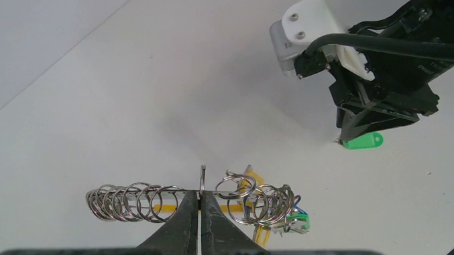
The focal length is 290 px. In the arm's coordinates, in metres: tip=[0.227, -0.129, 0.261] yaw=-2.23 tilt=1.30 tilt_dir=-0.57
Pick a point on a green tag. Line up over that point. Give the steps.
Green tag: pixel (370, 140)
Spot straight below the gripper: (258, 249)
Offset right in the image: about 0.157 m
Offset up in the image: about 0.130 m
Image right, in the arm's axes = (cos(yaw), sin(yaw)) = (cos(-2.23), sin(-2.23)) = (-0.612, -0.790)
Image up, in the arm's axes = (-sin(yaw), cos(yaw)) = (0.790, -0.612)
Move = offset right * image right + offset up * image up = 0.157 * (-0.612, -0.790) + 0.130 * (0.790, -0.612) = (0.007, -0.204) m
Goal = tip + move = (0.227, -0.129) + (0.007, -0.204) = (0.234, -0.333) m
Length of the move = sqrt(0.007^2 + (-0.204)^2) = 0.204 m
Lined up already (within 0.02 m)? 0.204 >= 0.02, so no
